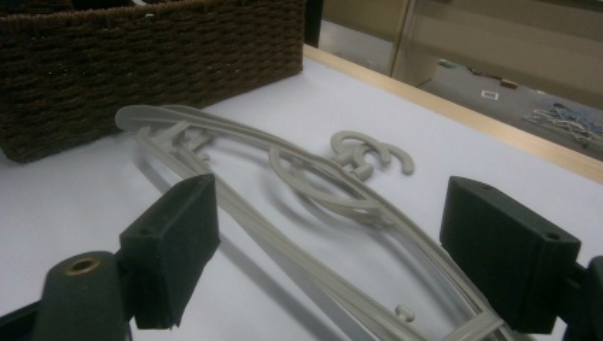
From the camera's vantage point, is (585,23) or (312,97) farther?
(585,23)

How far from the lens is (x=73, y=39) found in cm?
27.4

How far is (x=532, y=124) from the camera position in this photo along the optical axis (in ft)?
5.844

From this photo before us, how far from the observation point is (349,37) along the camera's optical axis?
2410mm

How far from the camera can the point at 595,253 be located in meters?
0.245

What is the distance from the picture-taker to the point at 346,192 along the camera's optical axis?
284 mm

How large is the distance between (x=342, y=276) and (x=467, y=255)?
0.142 metres

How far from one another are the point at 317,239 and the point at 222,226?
0.077 meters

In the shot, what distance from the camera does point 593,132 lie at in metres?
1.734

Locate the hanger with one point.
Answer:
(299, 192)

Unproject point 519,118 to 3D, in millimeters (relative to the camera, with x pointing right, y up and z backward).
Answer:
(1302, 310, -1824)

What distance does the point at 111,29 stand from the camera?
289 mm

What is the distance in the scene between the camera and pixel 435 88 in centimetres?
208.6

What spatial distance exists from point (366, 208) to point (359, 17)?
1864mm

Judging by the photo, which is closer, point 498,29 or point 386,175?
point 386,175

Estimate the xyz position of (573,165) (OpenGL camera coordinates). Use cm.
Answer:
(32.6, 0.6, -36.6)

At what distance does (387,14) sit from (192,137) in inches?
66.98
